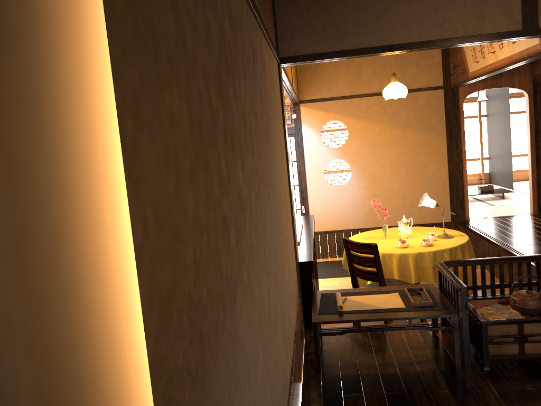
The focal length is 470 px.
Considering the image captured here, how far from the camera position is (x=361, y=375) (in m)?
2.85

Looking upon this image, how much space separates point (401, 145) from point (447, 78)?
46.5 inches

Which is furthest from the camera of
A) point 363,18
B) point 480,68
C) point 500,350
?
point 480,68

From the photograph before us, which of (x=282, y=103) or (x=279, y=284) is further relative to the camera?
(x=282, y=103)

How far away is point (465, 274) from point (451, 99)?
14.1ft

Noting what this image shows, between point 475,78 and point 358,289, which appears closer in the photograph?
point 358,289

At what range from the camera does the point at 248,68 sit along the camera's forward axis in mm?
1692

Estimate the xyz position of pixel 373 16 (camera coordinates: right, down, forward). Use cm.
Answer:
(72, -120, 324)

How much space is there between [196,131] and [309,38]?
2631 mm

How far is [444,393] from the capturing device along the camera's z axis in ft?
8.45

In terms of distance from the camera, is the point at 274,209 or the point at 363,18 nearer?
the point at 274,209

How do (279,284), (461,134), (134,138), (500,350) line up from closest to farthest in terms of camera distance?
(134,138) < (279,284) < (500,350) < (461,134)

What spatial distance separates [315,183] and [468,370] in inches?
184

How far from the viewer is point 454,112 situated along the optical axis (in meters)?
6.97

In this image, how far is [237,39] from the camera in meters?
1.50

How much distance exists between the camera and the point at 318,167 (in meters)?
7.26

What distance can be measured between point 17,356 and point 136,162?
25 centimetres

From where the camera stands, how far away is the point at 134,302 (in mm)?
697

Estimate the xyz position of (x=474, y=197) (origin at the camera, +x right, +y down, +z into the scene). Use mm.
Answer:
(4015, 168, 9208)

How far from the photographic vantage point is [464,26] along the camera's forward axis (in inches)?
126

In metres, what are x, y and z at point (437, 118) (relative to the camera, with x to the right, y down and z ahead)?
(2.50, -1.07, 7.01)

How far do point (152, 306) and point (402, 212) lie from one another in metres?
6.98

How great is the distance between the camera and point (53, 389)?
47 centimetres
